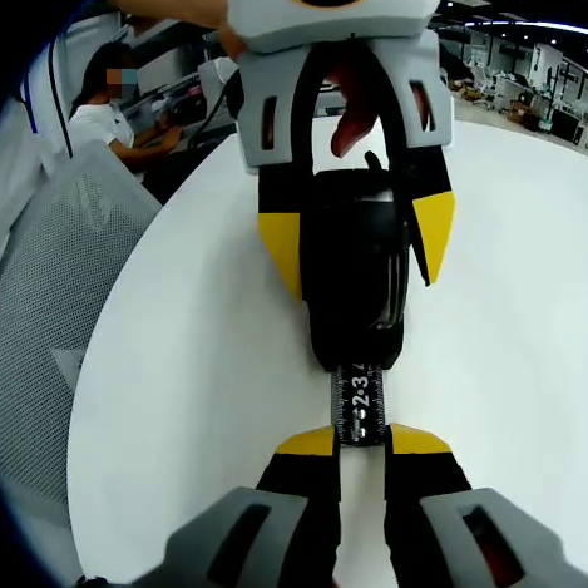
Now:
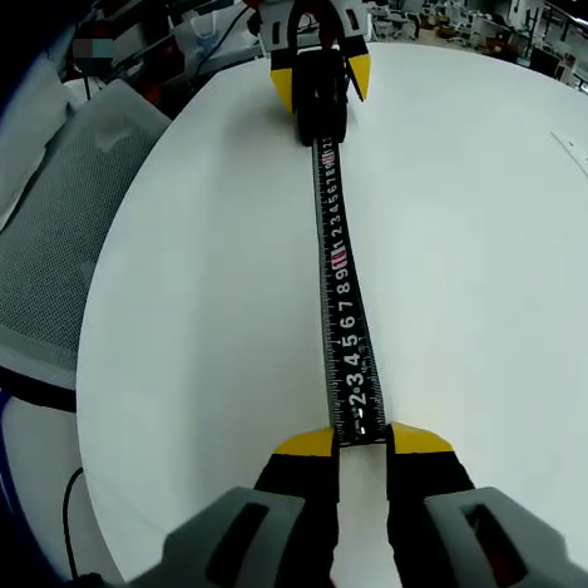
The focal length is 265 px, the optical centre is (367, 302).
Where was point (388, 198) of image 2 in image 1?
hidden
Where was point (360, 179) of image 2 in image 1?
hidden
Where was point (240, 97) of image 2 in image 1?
[241, 193]
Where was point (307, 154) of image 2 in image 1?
[328, 387]
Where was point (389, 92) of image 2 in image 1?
hidden
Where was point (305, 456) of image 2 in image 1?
on the gripper
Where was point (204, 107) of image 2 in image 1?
[198, 197]
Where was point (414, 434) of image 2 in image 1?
on the gripper
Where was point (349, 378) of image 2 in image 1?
moved
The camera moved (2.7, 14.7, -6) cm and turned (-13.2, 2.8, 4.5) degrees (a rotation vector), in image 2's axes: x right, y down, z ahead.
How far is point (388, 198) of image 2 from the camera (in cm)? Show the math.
In image 1: hidden, so can't triangulate
Depth by eye ≈ 18.3 cm
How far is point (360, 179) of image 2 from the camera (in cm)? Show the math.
In image 1: hidden, so can't triangulate
Depth by eye ≈ 19.1 cm
